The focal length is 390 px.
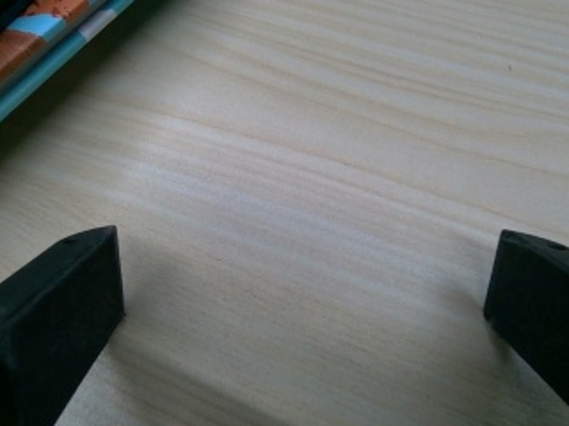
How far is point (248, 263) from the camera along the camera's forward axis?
102 millimetres

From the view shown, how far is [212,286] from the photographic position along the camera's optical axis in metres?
0.10

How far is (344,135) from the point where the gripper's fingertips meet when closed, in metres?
0.04

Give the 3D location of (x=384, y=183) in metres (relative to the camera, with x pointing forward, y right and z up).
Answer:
(0.116, 0.029, 0.009)

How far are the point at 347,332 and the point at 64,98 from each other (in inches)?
4.60

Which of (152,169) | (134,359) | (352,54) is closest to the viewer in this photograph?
(134,359)

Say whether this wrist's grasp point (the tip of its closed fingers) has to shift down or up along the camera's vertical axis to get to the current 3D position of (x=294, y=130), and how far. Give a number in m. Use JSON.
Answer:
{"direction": "up", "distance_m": 0.033}

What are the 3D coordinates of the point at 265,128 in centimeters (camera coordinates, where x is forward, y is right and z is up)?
(12.4, -0.6, 2.7)

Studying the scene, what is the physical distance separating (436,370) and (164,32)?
0.465ft

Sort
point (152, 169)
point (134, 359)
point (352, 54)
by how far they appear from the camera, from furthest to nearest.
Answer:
1. point (352, 54)
2. point (152, 169)
3. point (134, 359)

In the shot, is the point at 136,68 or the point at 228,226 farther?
the point at 136,68

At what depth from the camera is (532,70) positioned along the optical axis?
0.460 ft

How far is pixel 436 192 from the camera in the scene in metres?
0.12

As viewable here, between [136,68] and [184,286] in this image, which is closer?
[184,286]

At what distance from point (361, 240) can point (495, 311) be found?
0.115ft

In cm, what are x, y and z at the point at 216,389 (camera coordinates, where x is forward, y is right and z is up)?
(8.7, -1.6, -4.0)

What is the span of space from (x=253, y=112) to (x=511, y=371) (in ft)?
0.33

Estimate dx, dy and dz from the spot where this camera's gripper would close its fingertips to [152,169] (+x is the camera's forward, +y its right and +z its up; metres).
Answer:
(0.002, -0.043, 0.020)

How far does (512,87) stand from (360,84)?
0.05m

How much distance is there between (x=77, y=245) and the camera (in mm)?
70

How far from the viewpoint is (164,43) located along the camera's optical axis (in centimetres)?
14.0

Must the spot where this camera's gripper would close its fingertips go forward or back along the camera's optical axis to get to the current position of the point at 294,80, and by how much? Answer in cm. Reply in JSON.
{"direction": "forward", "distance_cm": 2.1}

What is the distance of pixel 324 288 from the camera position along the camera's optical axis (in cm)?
10.0

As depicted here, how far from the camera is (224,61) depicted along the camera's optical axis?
0.14 meters

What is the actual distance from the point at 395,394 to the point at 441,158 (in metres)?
0.07

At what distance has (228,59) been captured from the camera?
0.14 metres

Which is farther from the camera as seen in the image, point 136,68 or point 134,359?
point 136,68
